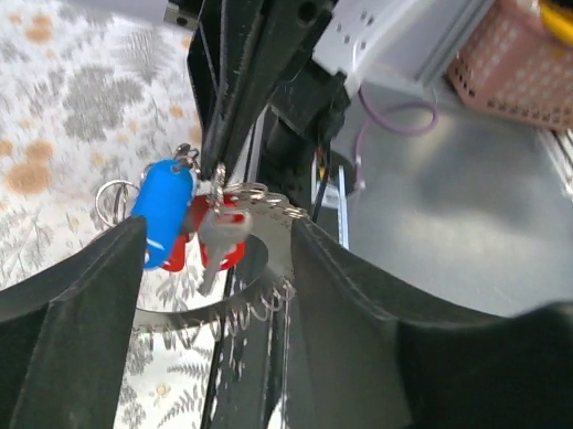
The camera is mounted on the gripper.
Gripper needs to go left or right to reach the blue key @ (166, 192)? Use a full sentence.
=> Relative to my fingers, the blue key @ (166, 192) is on my left.
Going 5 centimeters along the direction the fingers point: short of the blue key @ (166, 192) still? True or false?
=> false
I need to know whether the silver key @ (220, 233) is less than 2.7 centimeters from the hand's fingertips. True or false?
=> false
